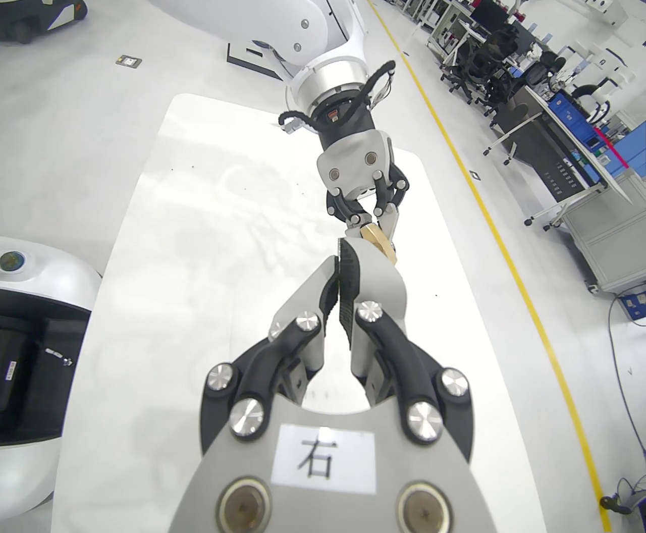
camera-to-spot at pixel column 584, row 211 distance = 91.4 in
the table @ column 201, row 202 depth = 14.6 in
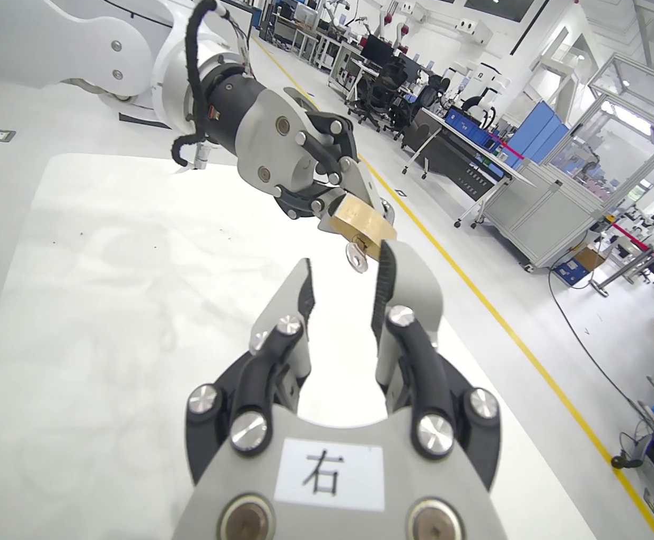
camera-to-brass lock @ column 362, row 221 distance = 6.3 in
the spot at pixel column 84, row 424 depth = 8.3 in
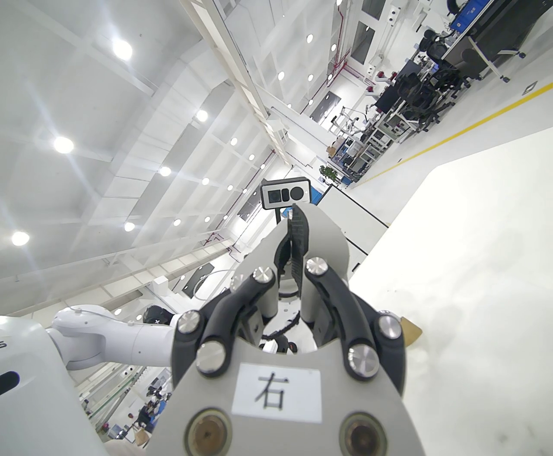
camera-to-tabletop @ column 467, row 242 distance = 11.7 in
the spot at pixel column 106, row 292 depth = 161.2 in
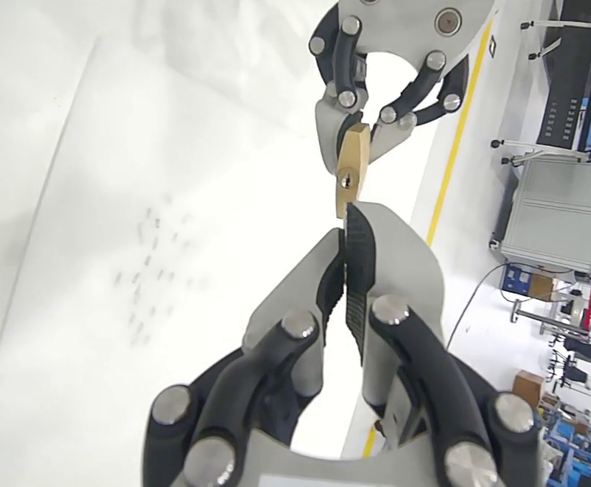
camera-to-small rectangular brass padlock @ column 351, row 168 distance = 7.1 in
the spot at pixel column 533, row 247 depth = 108.0 in
